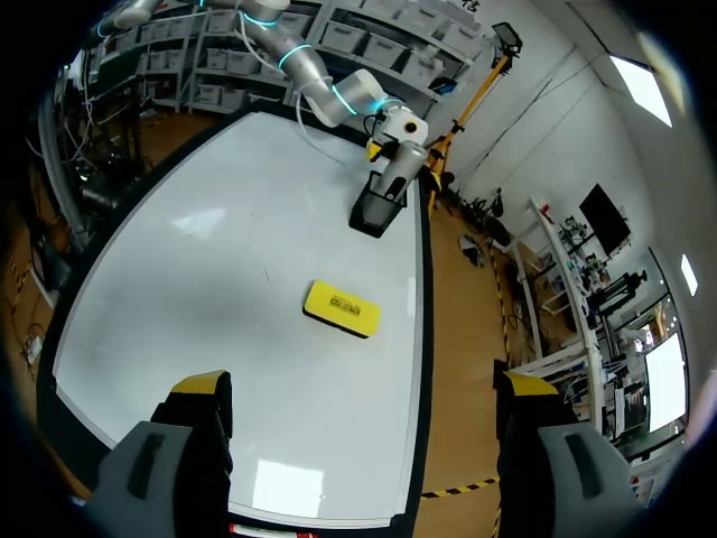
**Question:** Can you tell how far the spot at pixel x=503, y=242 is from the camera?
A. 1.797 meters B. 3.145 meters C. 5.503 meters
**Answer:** A

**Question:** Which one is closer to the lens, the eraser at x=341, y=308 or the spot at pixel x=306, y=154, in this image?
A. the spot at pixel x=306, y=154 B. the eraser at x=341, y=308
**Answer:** B

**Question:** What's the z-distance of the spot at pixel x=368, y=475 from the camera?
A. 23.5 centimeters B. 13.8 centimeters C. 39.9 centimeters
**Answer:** A

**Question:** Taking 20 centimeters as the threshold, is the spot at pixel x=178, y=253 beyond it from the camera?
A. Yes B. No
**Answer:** A

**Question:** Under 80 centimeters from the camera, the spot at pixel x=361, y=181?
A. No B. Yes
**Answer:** B

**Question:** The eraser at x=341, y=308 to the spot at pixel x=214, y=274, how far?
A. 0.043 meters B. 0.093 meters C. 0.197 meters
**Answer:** C

